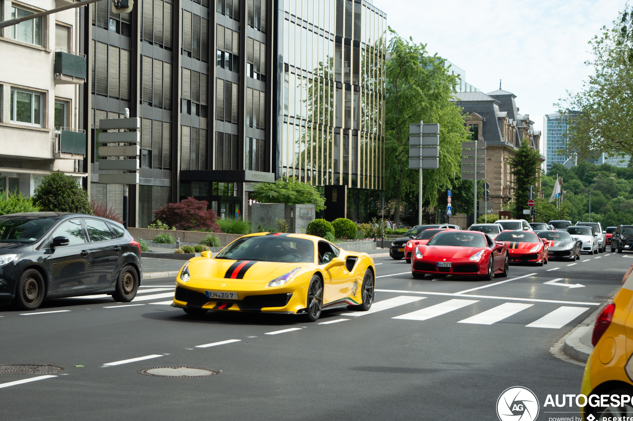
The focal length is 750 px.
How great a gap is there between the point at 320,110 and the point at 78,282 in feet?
160

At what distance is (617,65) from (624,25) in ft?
67.3

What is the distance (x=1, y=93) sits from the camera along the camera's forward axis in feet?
96.1

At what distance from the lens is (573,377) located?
25.5 feet

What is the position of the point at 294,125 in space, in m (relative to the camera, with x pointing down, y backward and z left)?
(-6.52, -57.28, 1.69)

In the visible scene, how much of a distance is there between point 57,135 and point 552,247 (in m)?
23.0

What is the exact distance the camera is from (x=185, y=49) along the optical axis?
4668 centimetres

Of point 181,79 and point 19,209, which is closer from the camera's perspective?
point 19,209

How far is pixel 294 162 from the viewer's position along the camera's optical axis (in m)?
57.0

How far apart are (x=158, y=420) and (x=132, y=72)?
3926 centimetres

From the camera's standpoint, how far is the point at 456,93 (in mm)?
68847

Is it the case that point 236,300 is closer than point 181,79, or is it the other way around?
point 236,300

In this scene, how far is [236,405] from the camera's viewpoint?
603 centimetres

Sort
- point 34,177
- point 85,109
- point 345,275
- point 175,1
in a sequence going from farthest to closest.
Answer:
point 175,1
point 85,109
point 34,177
point 345,275

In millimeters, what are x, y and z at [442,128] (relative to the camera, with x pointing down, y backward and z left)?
(-7340, -66488, -11216)

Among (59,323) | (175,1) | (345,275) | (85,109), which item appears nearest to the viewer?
(59,323)

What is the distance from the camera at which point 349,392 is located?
6.66 meters

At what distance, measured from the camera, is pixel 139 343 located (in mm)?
9038

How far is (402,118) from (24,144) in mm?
44111

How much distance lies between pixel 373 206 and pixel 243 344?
62.4m

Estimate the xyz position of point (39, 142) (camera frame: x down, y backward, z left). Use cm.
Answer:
(-282, -3096, 1148)

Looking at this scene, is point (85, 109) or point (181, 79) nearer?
point (85, 109)

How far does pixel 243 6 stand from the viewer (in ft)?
170
